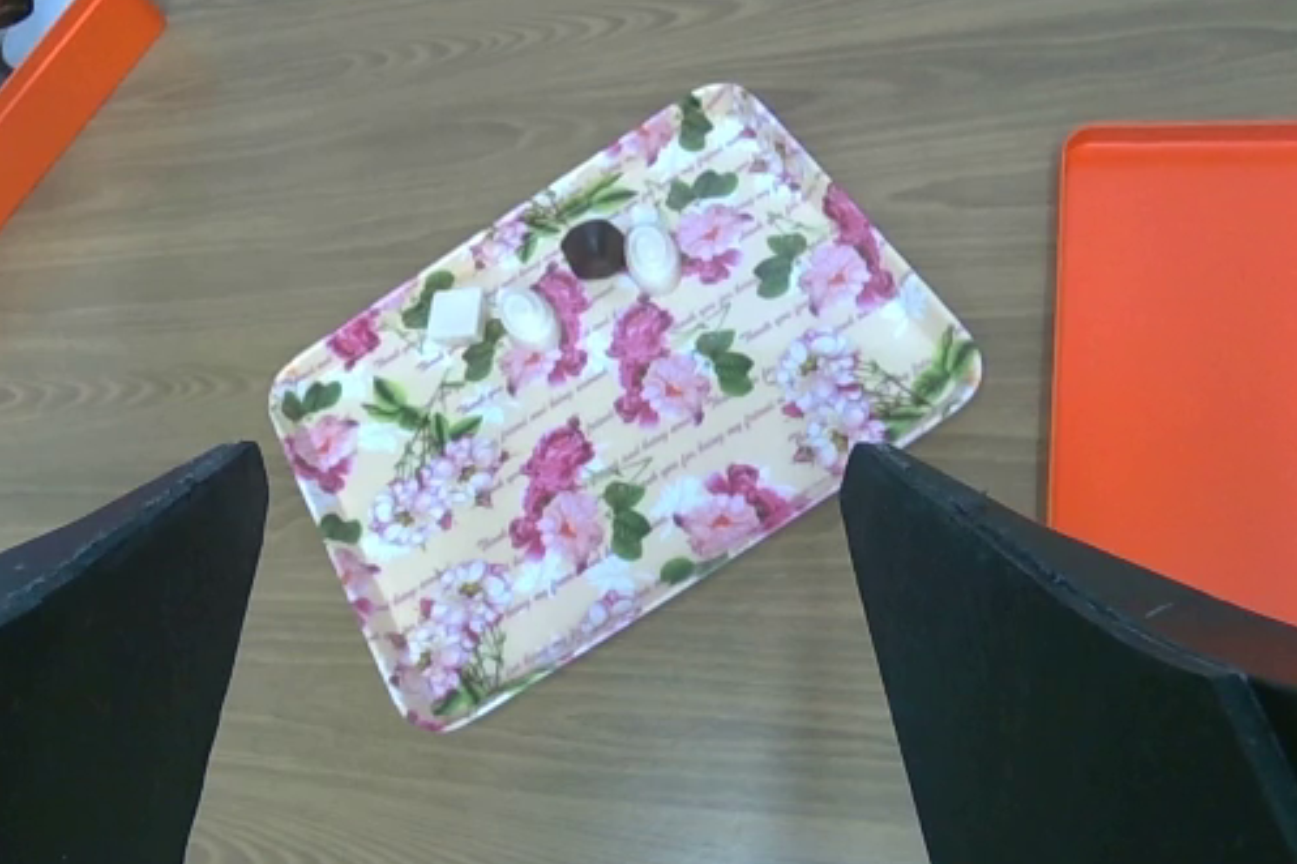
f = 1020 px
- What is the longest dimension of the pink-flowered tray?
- 0.297m.
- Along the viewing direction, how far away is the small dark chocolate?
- 0.498m.
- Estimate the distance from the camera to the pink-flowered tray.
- 0.481m.
